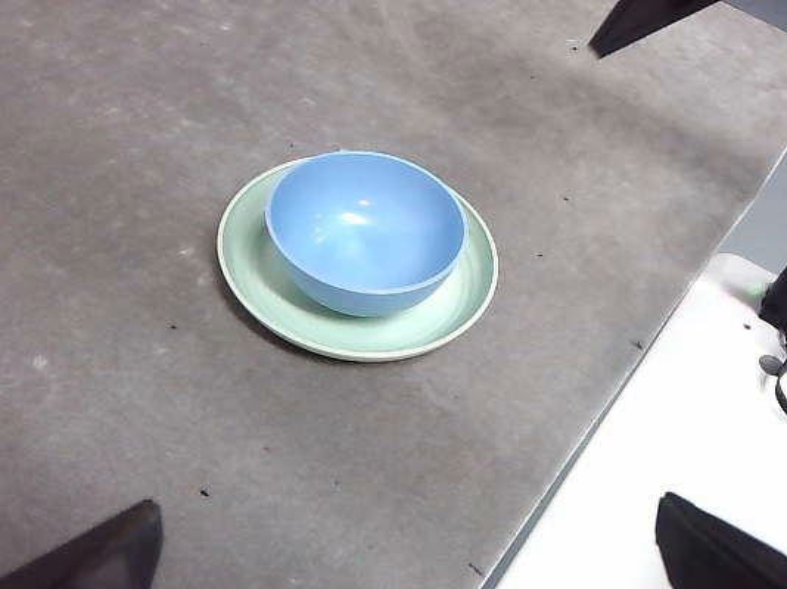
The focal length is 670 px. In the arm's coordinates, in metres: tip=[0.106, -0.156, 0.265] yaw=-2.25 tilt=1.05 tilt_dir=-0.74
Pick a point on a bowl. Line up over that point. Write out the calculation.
Bowl: at (363, 228)
Where the gripper would land: below the picture
Error right in the picture ≈ -0.014 m
Error up in the picture ≈ 0.340 m
Picture right, in the arm's axes = (cos(yaw), sin(yaw)) = (cos(-2.25), sin(-2.25)) = (-0.628, -0.778)
Picture up, in the arm's axes = (-sin(yaw), cos(yaw)) = (0.778, -0.628)
Move = error right × picture right + error up × picture up = -0.014 × (-0.628, -0.778) + 0.340 × (0.778, -0.628) = (0.273, -0.203) m
New position = tip + move = (0.106, -0.156) + (0.273, -0.203) = (0.379, -0.359) m
Length of the move = √(0.273² + (-0.203)²) = 0.340 m
Lined up before the move (within 0.02 m)? 0.340 ≥ 0.02, so no
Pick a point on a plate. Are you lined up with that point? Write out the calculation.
Plate: at (467, 296)
Where the gripper would land: below the picture
Error right in the picture ≈ 0.067 m
Error up in the picture ≈ 0.293 m
Picture right, in the arm's axes = (cos(yaw), sin(yaw)) = (cos(-2.25), sin(-2.25)) = (-0.628, -0.778)
Picture up, in the arm's axes = (-sin(yaw), cos(yaw)) = (0.778, -0.628)
Move = error right × picture right + error up × picture up = 0.067 × (-0.628, -0.778) + 0.293 × (0.778, -0.628) = (0.186, -0.236) m
New position = tip + move = (0.106, -0.156) + (0.186, -0.236) = (0.292, -0.392) m
Length of the move = √(0.186² + (-0.236)²) = 0.300 m
Lined up (within 0.02 m)? 0.300 ≥ 0.02, so no
